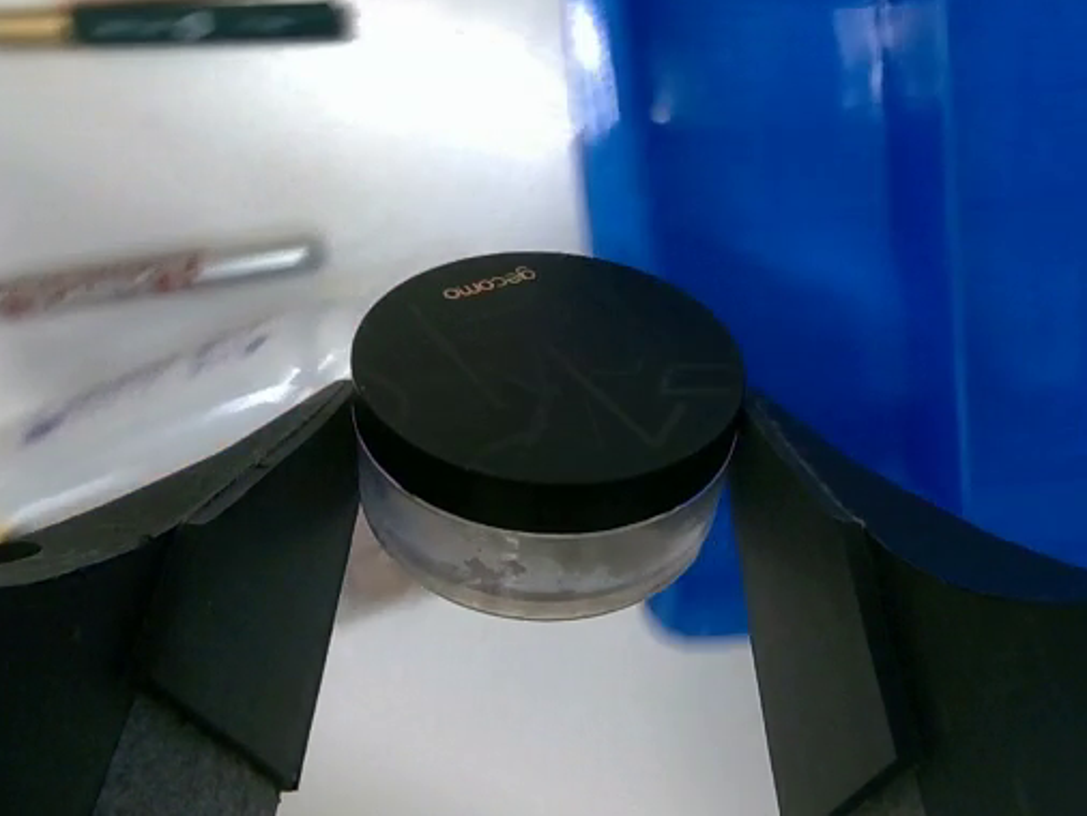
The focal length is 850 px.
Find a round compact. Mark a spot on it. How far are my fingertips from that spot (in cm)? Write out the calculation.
Where the fingertips would meet: pixel (544, 403), depth ≈ 14.9 cm
Round compact: pixel (546, 406), depth ≈ 12.2 cm
Ahead = object depth − fingertip depth = 12.2 − 14.9 = -2.7 cm
Right of the fingertips ≈ 0.1 cm
Down from the fingertips ≈ -0.3 cm
Straight-line distance = √(ahead² + right² + down²) = √((-2.7)² + 0.1² + (-0.3)²) = 2.7 cm
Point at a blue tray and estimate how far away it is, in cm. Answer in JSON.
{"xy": [909, 54], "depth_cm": 24.4}
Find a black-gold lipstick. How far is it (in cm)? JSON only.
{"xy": [327, 20], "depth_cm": 27.6}
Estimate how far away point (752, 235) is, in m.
0.28
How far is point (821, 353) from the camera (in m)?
0.28
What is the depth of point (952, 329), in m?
0.23
